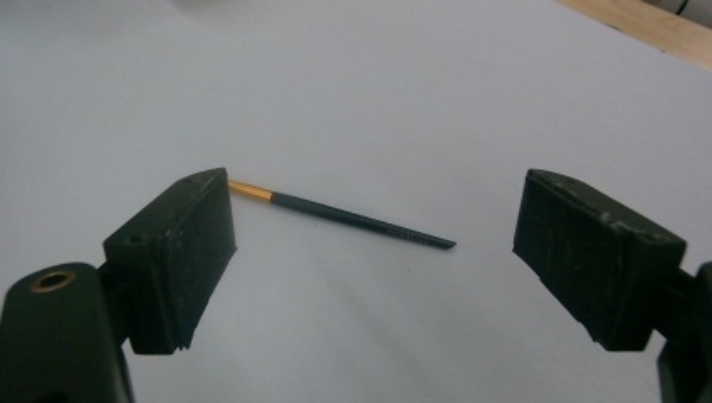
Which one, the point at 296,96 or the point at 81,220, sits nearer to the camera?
the point at 81,220

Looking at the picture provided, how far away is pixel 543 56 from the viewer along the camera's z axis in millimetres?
291

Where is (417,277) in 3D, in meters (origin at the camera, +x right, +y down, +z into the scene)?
(0.033, 0.041, 0.197)

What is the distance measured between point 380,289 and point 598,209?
0.13 meters

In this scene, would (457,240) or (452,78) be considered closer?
(457,240)

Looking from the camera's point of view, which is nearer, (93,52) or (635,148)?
(635,148)

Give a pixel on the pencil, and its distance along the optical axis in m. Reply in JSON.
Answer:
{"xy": [353, 217], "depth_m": 0.212}

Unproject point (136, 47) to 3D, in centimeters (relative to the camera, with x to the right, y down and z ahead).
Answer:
(-17.7, -12.4, 29.4)

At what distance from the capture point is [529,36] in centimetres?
30.5

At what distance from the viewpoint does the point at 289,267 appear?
20.0 cm

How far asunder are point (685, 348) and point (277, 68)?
28.1 centimetres

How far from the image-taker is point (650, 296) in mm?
70

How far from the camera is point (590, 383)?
16.9 cm

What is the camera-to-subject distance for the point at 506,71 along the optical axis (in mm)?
282

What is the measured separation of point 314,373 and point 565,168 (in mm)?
195

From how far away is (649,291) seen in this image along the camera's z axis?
2.75 inches

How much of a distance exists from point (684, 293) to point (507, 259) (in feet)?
0.45

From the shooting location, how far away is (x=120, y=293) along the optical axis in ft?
0.22
